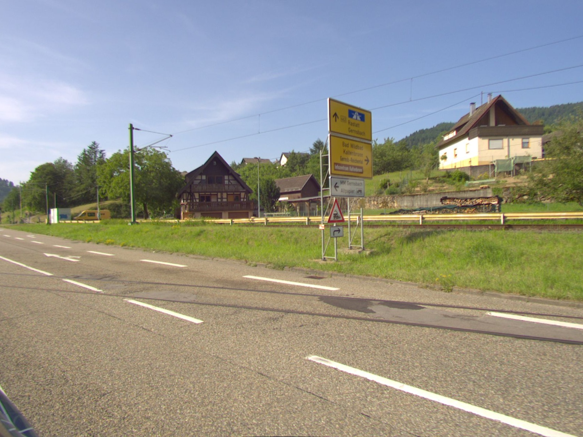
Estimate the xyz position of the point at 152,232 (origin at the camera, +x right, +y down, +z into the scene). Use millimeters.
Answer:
(-8451, 845, 21840)

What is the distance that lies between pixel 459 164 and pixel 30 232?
56891 mm

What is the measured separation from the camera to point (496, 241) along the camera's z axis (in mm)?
10178

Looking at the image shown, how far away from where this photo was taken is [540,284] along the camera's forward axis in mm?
7153

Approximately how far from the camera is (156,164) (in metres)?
57.8

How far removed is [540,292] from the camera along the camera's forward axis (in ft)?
22.1

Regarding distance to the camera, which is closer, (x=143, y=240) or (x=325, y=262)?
(x=325, y=262)

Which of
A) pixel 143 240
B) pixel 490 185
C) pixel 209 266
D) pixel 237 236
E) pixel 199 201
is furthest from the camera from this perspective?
pixel 199 201

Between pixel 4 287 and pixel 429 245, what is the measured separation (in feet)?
36.4

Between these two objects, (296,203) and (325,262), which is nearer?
(325,262)

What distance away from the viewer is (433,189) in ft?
142

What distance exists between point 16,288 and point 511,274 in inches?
431

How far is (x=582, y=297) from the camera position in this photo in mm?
6407

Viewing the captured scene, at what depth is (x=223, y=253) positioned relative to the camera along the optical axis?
13769 millimetres

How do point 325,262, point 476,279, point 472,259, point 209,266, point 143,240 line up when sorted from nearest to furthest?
point 476,279 → point 472,259 → point 325,262 → point 209,266 → point 143,240

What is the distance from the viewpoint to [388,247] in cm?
1160

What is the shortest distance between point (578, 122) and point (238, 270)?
81.4 feet

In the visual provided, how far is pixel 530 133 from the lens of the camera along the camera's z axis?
165 ft

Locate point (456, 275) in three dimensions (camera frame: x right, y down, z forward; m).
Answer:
(3.65, 1.24, 8.17)

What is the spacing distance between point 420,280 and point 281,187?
4292 cm

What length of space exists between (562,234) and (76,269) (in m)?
14.9

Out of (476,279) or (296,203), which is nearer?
(476,279)

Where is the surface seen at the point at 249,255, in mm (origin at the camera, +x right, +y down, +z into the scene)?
(-1512, 1298, 12943)
